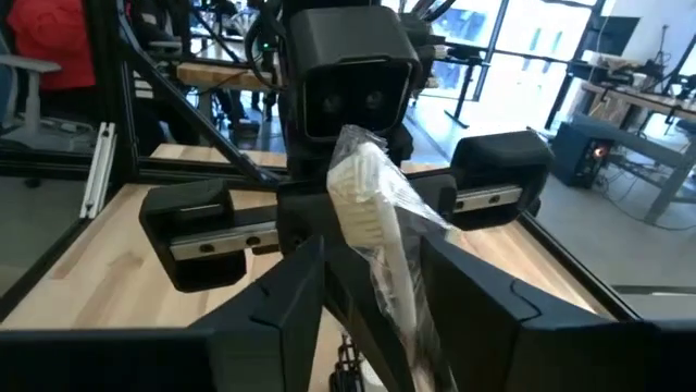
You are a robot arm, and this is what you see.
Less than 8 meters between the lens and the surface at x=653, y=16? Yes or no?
Yes.
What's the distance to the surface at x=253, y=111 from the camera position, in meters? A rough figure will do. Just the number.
3.0
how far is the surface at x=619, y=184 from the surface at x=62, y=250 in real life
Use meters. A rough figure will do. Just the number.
3.8
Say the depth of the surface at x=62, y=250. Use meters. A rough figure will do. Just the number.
0.4
